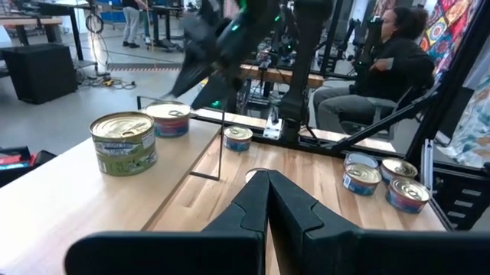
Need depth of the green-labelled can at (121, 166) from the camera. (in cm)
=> 34.6
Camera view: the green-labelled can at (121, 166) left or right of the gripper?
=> left
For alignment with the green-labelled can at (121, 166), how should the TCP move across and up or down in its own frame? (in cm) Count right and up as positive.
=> (-18.6, -9.8)
